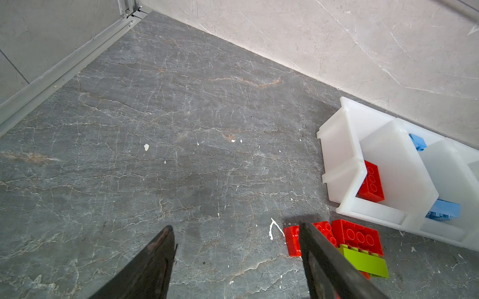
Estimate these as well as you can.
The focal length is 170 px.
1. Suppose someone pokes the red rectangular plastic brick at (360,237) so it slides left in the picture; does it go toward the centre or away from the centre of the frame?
toward the centre
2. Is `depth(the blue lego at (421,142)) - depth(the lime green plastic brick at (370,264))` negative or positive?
positive
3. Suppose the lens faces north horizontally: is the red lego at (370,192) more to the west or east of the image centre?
east
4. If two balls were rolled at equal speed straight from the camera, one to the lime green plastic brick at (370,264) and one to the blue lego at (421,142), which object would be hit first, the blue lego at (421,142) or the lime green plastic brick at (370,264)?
the lime green plastic brick
